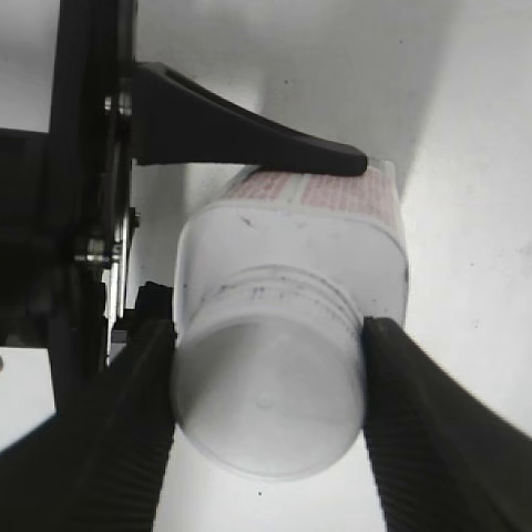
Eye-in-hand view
The white cap located at (269, 381) has a depth from the camera of 10.1 centimeters.
To grasp the white cap located at (269, 381), the gripper must open about 3.6 centimeters.
